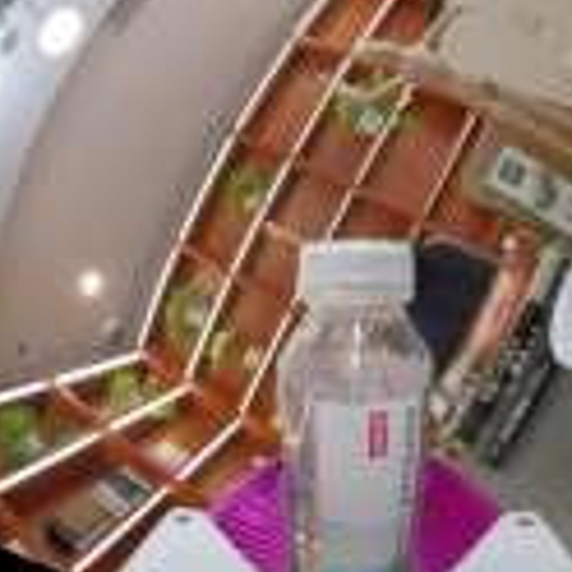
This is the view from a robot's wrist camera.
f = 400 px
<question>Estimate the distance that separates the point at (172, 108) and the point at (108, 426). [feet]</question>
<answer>5.9 ft</answer>
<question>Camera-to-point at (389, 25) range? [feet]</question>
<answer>7.5 ft</answer>
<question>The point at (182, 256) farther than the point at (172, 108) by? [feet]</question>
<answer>2.0 ft</answer>
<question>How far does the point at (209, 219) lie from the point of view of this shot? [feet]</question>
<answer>8.8 ft</answer>
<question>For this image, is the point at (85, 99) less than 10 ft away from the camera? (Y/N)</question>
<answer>Y</answer>
